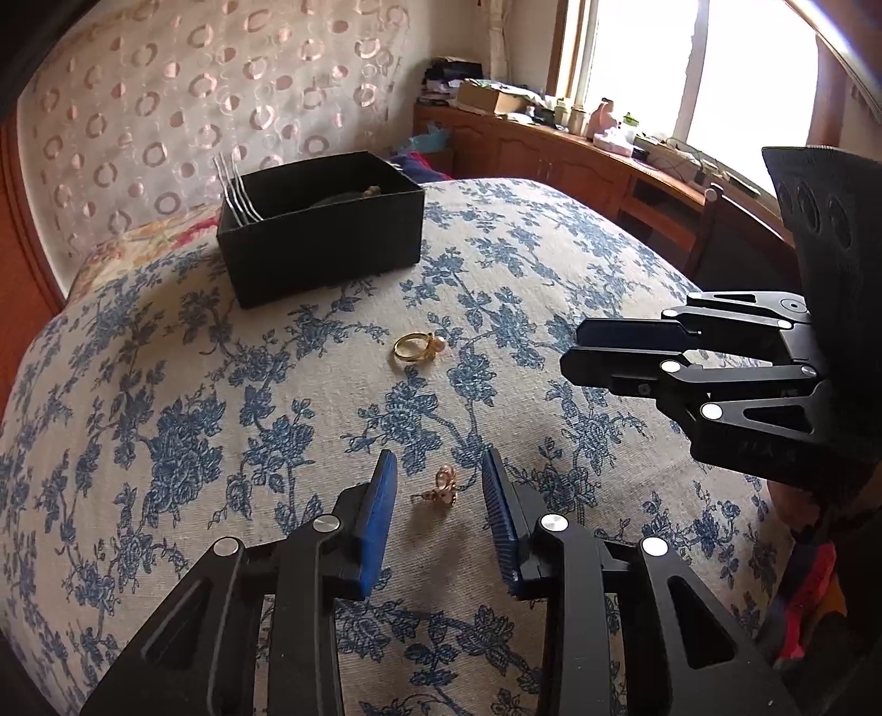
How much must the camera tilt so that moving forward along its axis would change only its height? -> 43 deg
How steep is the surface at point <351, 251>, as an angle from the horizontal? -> 89 deg
